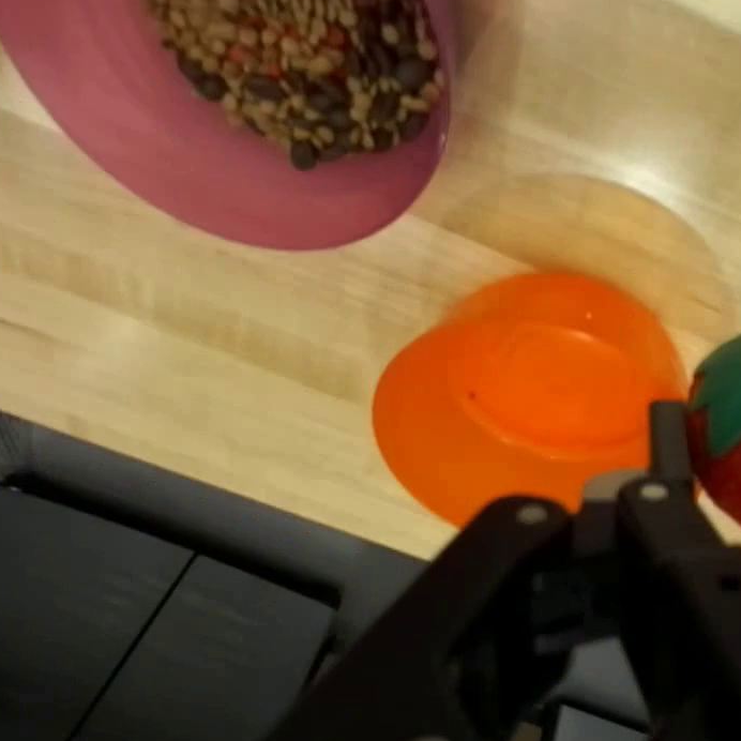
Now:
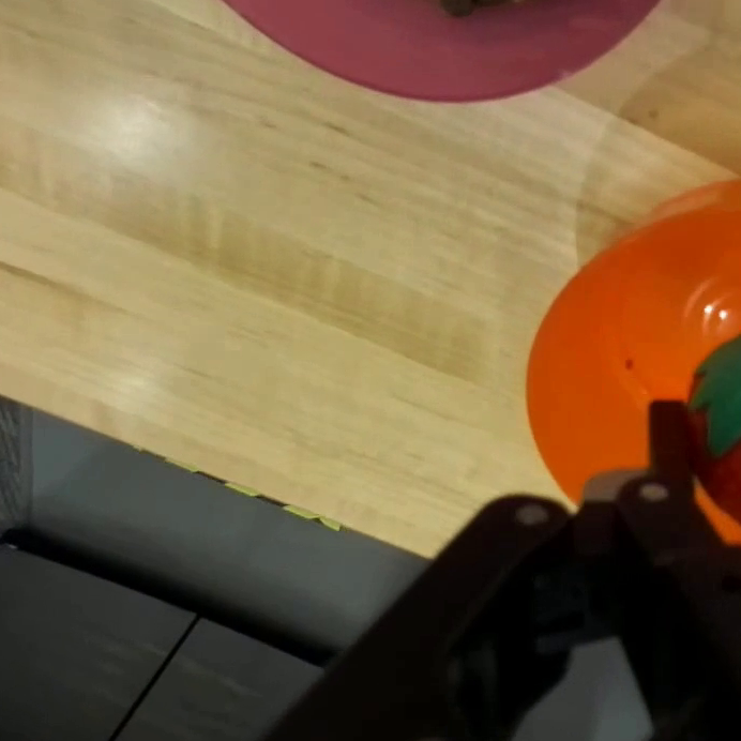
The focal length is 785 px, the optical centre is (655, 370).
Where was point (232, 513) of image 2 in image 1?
hidden
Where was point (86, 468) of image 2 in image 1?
hidden
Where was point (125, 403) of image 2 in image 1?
[92, 415]
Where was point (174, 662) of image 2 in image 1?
[175, 595]
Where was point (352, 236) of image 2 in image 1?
[254, 301]
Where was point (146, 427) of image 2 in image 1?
[110, 433]
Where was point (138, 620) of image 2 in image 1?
[140, 557]
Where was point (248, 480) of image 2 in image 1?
[195, 472]
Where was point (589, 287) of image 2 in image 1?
[417, 357]
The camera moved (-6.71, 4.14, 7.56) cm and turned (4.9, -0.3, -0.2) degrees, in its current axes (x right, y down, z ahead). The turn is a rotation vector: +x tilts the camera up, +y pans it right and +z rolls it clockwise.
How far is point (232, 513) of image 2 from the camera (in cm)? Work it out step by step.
In image 1: hidden, so can't triangulate
Depth ≈ 177.1 cm
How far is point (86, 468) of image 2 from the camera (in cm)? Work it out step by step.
In image 1: hidden, so can't triangulate
Depth ≈ 174.3 cm
